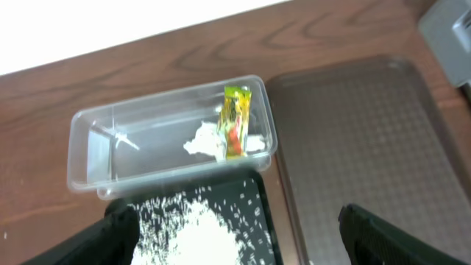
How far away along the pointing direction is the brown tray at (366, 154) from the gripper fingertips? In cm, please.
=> 29.3
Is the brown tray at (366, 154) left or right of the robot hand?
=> right
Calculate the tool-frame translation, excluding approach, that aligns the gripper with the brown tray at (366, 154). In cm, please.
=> 23.0 right, then 14.9 down
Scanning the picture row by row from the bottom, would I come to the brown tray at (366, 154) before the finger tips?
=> no
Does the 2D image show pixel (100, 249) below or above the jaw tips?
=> below
